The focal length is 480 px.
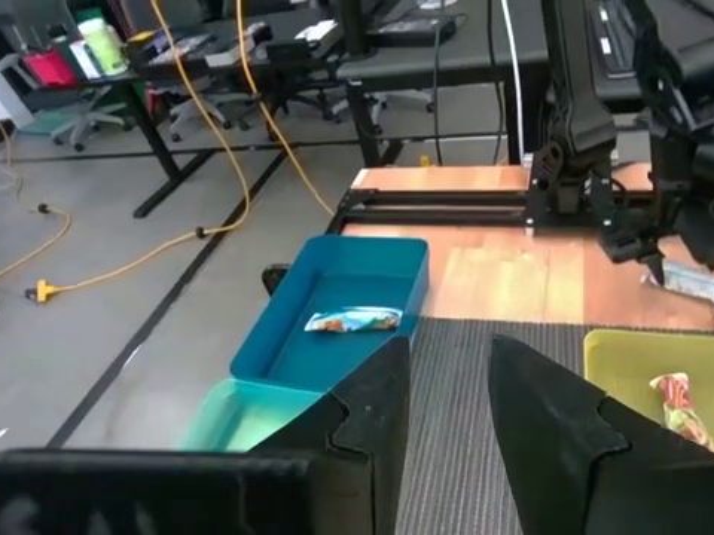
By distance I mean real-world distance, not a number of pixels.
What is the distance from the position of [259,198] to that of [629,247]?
2474 millimetres

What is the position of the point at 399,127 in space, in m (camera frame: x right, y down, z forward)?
(0.275, -0.894, 3.062)

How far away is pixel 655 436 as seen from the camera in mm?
58

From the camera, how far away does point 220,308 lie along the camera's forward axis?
215.1cm

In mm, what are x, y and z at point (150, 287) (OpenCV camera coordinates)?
(-992, 98, 2401)

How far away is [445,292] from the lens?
660 millimetres

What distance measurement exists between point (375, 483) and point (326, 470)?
2.5cm

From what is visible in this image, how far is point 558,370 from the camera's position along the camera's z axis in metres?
0.08

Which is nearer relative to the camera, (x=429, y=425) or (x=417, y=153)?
(x=429, y=425)

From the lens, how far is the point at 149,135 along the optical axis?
3041 millimetres

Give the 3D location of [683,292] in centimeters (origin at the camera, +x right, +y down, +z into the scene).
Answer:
(39.7, 3.0, 55.5)

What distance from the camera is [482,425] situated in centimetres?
49.8

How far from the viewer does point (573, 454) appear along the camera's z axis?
60 millimetres

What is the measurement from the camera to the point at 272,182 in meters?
2.93

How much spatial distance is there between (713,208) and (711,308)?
148 millimetres

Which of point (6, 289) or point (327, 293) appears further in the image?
point (6, 289)

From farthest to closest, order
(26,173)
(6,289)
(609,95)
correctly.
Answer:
(26,173) > (6,289) > (609,95)

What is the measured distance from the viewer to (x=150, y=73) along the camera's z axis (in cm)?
222.4

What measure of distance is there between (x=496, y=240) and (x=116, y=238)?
104.39 inches

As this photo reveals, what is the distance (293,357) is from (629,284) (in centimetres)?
44.2

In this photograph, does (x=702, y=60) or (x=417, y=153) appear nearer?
(x=702, y=60)

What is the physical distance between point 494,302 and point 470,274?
0.220 ft

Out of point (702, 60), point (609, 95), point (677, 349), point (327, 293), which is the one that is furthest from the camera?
point (609, 95)
